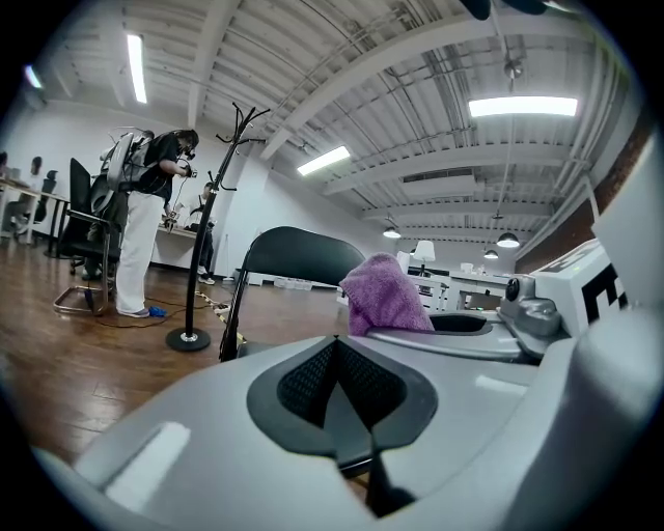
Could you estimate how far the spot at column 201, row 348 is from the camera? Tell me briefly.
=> Depth: 0.73 metres.
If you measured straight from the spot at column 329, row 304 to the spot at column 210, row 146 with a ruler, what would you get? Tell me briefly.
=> It comes to 3.76 metres.
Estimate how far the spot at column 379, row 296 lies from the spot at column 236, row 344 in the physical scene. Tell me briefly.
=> My estimate is 0.45 metres.
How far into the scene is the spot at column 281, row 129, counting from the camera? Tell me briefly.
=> That's 1.96 metres.
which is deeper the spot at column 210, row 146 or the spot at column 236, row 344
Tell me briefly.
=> That would be the spot at column 210, row 146.
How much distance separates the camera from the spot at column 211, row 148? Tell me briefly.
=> It's 2.09 metres away.
